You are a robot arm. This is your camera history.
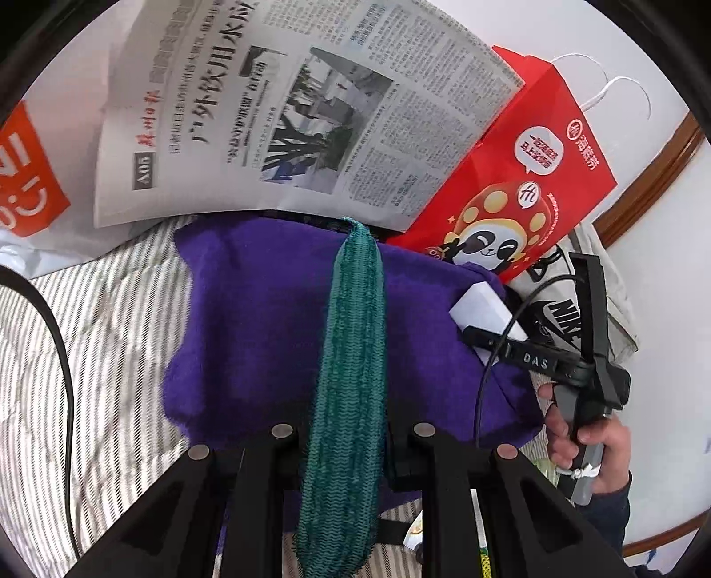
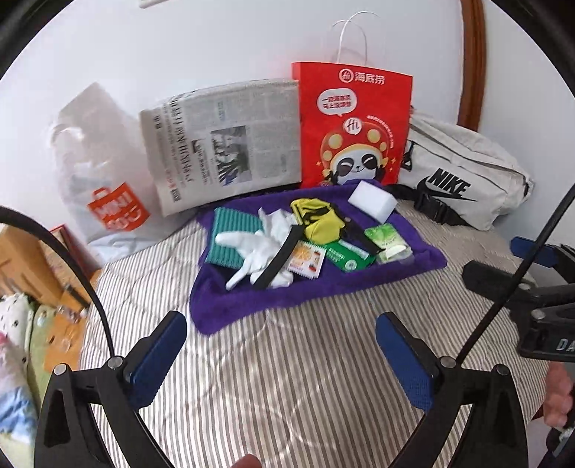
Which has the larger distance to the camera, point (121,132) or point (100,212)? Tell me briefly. It would be point (100,212).
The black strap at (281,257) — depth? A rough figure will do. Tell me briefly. Approximately 310 mm.
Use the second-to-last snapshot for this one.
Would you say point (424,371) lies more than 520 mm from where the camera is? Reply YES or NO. NO
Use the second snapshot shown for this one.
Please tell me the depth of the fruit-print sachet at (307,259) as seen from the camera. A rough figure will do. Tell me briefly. 325 mm or so.
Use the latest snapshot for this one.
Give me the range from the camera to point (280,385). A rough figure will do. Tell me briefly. Roughly 216 mm.
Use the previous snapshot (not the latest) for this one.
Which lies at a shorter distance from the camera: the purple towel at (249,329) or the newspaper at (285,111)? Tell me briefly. The newspaper is nearer the lens.
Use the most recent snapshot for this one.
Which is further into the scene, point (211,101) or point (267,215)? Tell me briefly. I'd go with point (267,215).
